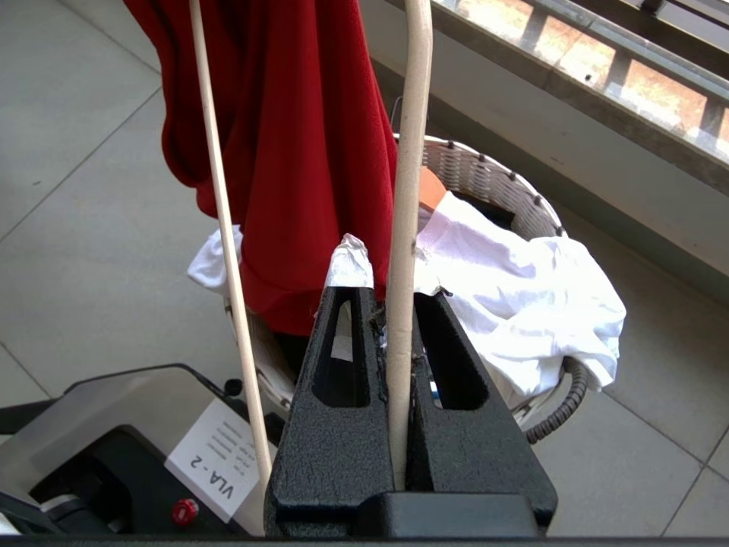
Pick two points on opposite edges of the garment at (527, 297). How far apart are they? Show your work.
True span ~ 22.9 cm
Edges: (437, 207), (611, 381)
Span in the image = sqrt((611 - 437)**2 + (381 - 207)**2) = 246 px
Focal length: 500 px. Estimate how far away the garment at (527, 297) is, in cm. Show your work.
Distance = focal length * true span / span in the image = 500 * 22.9 / 246 = 46.5 cm
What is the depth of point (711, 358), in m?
0.76
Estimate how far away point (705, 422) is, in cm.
73.5
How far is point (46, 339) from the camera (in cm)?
88.0
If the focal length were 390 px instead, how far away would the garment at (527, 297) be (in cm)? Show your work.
Distance = focal length * true span / span in the image = 390 * 22.9 / 246 = 36.3 cm
